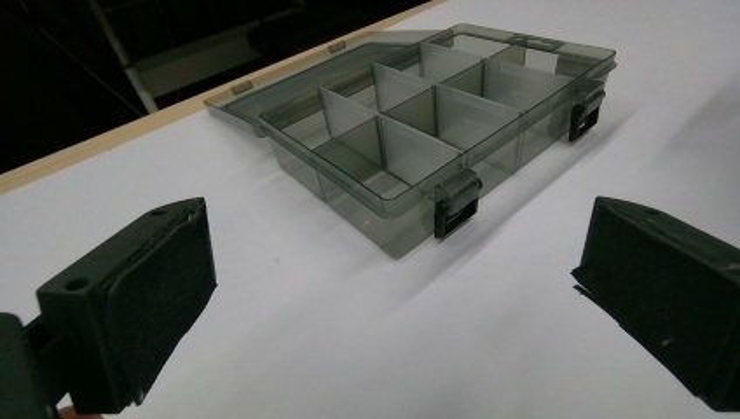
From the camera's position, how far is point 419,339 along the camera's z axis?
15.9 cm

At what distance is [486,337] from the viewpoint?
155 mm

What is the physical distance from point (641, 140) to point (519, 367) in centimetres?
17.9

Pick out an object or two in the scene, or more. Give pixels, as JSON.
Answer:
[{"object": "box", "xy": [411, 187]}]

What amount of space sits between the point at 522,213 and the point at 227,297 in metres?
0.160

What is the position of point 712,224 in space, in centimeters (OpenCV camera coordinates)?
(16.5, 0.7, 18.1)

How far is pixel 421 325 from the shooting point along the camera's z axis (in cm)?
16.3

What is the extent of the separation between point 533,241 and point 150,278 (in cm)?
17.1

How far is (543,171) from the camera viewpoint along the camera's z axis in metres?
0.227

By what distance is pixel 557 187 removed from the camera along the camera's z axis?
8.46 inches

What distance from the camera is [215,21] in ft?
5.536

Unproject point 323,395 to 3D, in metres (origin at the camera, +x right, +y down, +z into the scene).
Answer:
(-0.018, 0.072, 0.147)

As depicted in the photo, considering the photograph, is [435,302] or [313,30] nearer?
[435,302]

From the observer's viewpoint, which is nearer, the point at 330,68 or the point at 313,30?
the point at 330,68

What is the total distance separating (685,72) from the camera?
29.2cm

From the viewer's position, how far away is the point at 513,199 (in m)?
0.213

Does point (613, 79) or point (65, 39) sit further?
point (65, 39)

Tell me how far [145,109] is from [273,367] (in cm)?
170.4
